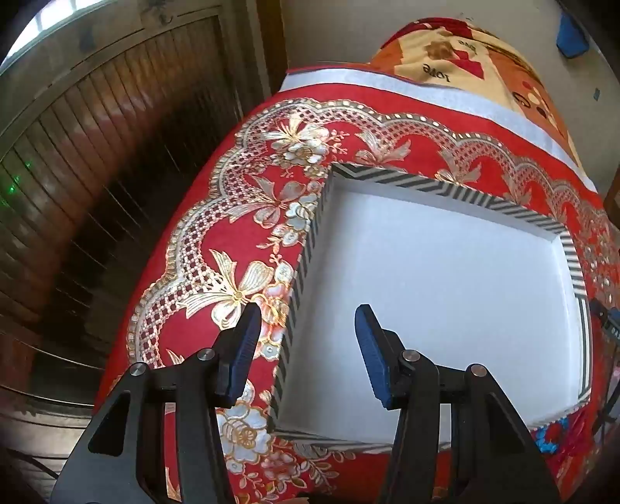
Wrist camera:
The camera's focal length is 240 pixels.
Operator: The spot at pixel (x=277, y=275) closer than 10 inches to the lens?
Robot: yep
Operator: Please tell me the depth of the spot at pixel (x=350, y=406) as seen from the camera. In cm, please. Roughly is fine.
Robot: about 14 centimeters
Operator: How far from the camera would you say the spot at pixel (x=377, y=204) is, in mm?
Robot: about 227 millimeters
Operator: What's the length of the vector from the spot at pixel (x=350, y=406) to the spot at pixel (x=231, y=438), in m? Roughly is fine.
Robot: about 0.09 meters
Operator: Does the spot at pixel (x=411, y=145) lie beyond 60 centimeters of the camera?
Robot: nope
